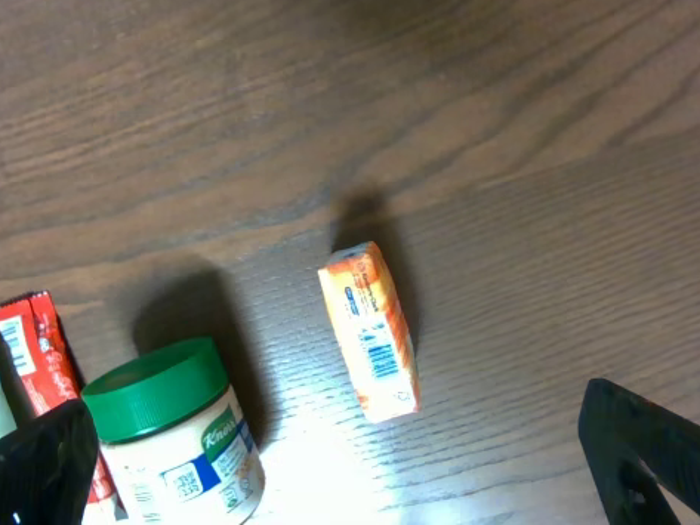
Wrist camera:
If I nudge the jar closer to the slim red stick packet @ column 25, row 317, which way does it travel in the photo, left or right?
A: right
B: left
B
If the image is turned a quarter turn counterclockwise, does the jar end up higher or lower than the slim red stick packet @ column 25, row 317?
A: higher
B: lower
A
